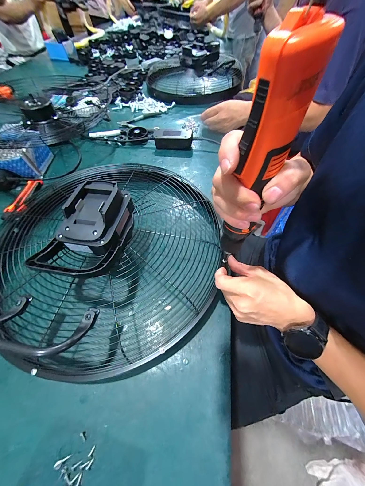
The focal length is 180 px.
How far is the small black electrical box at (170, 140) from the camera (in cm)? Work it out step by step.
Edges: (153, 138), (192, 138)
True size ≈ 12.4 cm
Size in the image = 192 − 153 = 39 px
Distance = focal length × true size ÷ size in the image = 180 × 12.4 ÷ 39 = 57.2 cm
